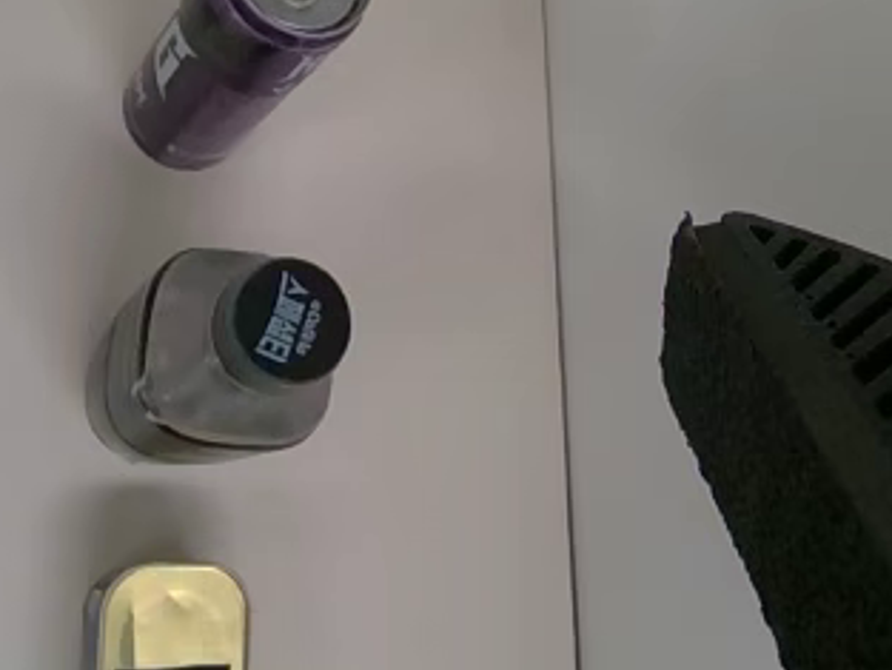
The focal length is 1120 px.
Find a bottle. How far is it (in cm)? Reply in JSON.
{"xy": [212, 366], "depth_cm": 35.1}
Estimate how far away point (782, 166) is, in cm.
45.4
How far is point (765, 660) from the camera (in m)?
0.428
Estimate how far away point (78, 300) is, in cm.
47.7
